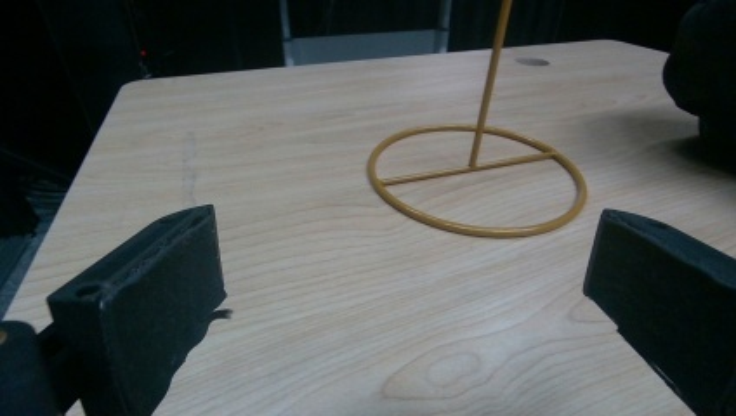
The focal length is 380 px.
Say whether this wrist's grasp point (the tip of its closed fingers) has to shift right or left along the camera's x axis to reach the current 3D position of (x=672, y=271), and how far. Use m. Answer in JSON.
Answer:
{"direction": "right", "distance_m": 0.048}

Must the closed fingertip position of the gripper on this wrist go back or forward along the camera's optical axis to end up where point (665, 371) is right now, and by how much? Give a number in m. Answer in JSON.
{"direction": "back", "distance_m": 0.041}

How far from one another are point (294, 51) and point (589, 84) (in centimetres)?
145.2

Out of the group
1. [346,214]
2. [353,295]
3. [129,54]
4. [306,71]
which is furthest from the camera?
[129,54]

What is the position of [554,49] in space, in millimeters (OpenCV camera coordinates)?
(313, -268, 630)

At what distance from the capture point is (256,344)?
0.547 ft

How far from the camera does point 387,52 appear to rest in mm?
1854

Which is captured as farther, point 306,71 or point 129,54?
point 129,54

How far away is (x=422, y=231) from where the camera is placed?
232mm

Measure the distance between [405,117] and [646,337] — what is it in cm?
32.9

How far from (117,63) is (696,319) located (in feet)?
4.980

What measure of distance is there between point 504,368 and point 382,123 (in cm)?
26.2

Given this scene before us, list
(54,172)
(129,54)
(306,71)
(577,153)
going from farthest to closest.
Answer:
(129,54) → (54,172) → (306,71) → (577,153)

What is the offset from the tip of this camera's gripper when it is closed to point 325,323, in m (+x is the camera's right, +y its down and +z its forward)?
(-0.030, 0.046, 0.062)

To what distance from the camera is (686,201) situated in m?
0.261

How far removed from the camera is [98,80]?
1.208m

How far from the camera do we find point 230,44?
1558 mm

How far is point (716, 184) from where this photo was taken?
27.9 centimetres

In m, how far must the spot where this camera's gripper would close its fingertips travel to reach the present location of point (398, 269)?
0.095

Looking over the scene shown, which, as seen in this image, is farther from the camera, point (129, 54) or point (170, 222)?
point (129, 54)

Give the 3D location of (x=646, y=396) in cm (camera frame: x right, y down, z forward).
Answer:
(11.0, 7.4, 14.8)

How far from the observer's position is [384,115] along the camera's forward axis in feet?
1.263

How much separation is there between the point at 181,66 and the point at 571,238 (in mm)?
1965

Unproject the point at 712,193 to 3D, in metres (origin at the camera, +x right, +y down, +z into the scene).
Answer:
(0.248, -0.011, 0.269)

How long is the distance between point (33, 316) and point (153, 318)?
0.171 m

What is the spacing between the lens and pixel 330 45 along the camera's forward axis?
1.730 m

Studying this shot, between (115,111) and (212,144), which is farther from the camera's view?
(115,111)
